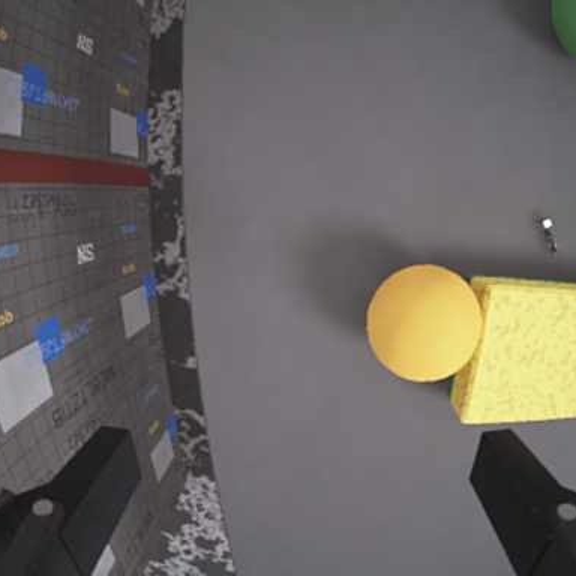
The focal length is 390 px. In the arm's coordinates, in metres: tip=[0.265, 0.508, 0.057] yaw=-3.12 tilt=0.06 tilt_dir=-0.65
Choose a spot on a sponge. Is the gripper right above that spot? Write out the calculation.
Sponge: at (546, 350)
Going straight down, the gripper lands at: (315, 337)
Gap right in the picture: about 0.113 m
Gap up in the picture: about 0.004 m
Picture right, in the arm's axes = (cos(yaw), sin(yaw)) = (cos(-3.12), sin(-3.12)) = (-1.000, -0.022)
Picture up, in the arm's axes = (-sin(yaw), cos(yaw)) = (0.022, -1.000)
Move = gap right * picture right + gap up * picture up = 0.113 * (-1.000, -0.022) + 0.004 * (0.022, -1.000) = (-0.113, -0.006) m
New position = tip + move = (0.265, 0.508) + (-0.113, -0.006) = (0.152, 0.502) m
Distance to move = sqrt((-0.113)^2 + (-0.006)^2) = 0.113 m
Lined up (within 0.02 m)? 0.113 >= 0.02, so no
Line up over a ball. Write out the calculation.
Ball: at (423, 323)
Going straight down, the gripper lands at: (315, 337)
Gap right in the picture: about 0.042 m
Gap up in the picture: about 0.024 m
Picture right, in the arm's axes = (cos(yaw), sin(yaw)) = (cos(-3.12), sin(-3.12)) = (-1.000, -0.022)
Picture up, in the arm's axes = (-sin(yaw), cos(yaw)) = (0.022, -1.000)
Move = gap right * picture right + gap up * picture up = 0.042 * (-1.000, -0.022) + 0.024 * (0.022, -1.000) = (-0.041, -0.025) m
New position = tip + move = (0.265, 0.508) + (-0.041, -0.025) = (0.224, 0.483) m
Distance to move = sqrt((-0.041)^2 + (-0.025)^2) = 0.048 m
Lined up before the move (within 0.02 m)? 0.048 >= 0.02, so no
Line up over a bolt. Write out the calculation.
Bolt: at (548, 234)
Going straight down, the gripper lands at: (315, 337)
Gap right in the picture: about 0.121 m
Gap up in the picture: about 0.057 m
Picture right, in the arm's axes = (cos(yaw), sin(yaw)) = (cos(-3.12), sin(-3.12)) = (-1.000, -0.022)
Picture up, in the arm's axes = (-sin(yaw), cos(yaw)) = (0.022, -1.000)
Move = gap right * picture right + gap up * picture up = 0.121 * (-1.000, -0.022) + 0.057 * (0.022, -1.000) = (-0.120, -0.060) m
New position = tip + move = (0.265, 0.508) + (-0.120, -0.060) = (0.145, 0.448) m
Distance to move = sqrt((-0.120)^2 + (-0.060)^2) = 0.134 m
Lined up before the move (within 0.02 m)? 0.134 >= 0.02, so no
